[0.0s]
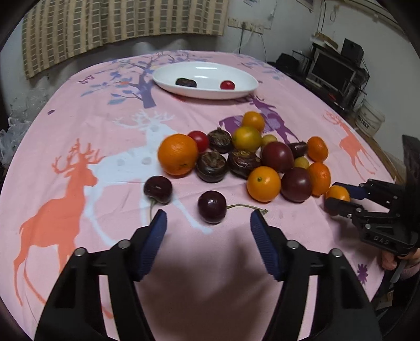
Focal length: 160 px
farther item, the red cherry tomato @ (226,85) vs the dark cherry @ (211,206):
the red cherry tomato
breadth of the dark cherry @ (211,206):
3 centimetres
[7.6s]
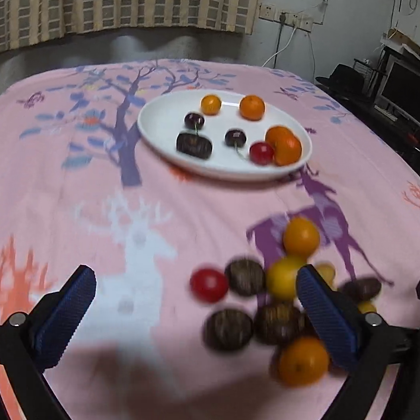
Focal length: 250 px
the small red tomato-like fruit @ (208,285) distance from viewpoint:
17 centimetres
